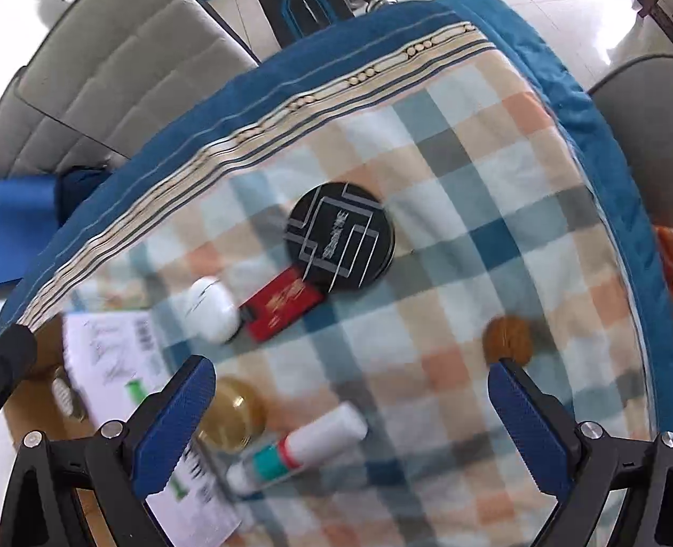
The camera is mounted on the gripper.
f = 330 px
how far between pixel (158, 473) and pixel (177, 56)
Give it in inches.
27.1 inches.
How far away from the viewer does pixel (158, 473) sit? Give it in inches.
2.6 inches.
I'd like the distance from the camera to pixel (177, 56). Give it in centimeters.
48.7 centimeters.
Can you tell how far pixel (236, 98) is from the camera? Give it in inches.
10.0 inches.
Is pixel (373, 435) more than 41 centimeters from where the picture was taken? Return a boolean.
False
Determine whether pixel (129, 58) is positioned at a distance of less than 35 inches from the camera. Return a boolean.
True
